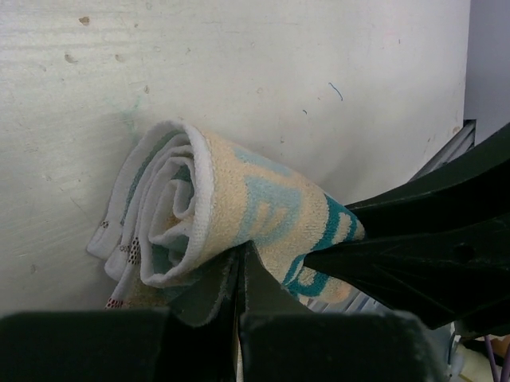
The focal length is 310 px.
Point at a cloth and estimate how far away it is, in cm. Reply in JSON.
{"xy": [179, 186], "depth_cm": 11.9}
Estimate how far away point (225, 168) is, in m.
0.111
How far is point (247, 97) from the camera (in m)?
0.175
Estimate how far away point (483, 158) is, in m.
0.147
